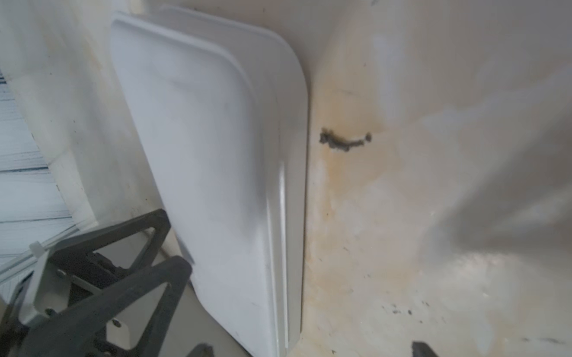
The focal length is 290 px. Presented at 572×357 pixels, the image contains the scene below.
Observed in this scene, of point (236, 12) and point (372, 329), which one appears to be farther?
point (372, 329)

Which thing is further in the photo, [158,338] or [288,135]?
[158,338]

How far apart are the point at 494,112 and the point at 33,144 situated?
0.755m

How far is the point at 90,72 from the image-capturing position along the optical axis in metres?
0.249

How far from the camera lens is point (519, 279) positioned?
0.082 meters

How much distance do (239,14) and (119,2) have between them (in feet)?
0.313

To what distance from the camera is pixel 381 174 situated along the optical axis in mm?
99

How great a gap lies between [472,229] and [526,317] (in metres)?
0.033

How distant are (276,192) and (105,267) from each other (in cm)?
18.6

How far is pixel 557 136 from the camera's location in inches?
2.40

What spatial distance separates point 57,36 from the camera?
0.256 meters

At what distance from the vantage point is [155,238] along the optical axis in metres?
0.236

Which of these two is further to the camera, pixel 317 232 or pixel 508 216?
pixel 317 232

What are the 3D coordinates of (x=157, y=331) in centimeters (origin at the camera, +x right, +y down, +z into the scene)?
(-7.5, 8.5, 17.9)

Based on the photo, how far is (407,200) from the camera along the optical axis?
0.318ft

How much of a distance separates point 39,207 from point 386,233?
2.747ft

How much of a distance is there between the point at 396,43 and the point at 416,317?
0.106 metres

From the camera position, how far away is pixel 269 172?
0.335 ft

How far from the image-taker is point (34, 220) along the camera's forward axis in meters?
0.722

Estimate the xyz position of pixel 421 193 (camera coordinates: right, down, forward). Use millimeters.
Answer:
(45, 5, 92)

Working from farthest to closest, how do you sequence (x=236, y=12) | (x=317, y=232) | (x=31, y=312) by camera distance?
(x=31, y=312)
(x=317, y=232)
(x=236, y=12)

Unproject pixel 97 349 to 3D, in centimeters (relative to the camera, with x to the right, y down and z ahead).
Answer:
(-10.2, 8.7, 16.8)

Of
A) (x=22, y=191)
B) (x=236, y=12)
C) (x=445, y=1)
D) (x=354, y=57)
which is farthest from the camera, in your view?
(x=22, y=191)
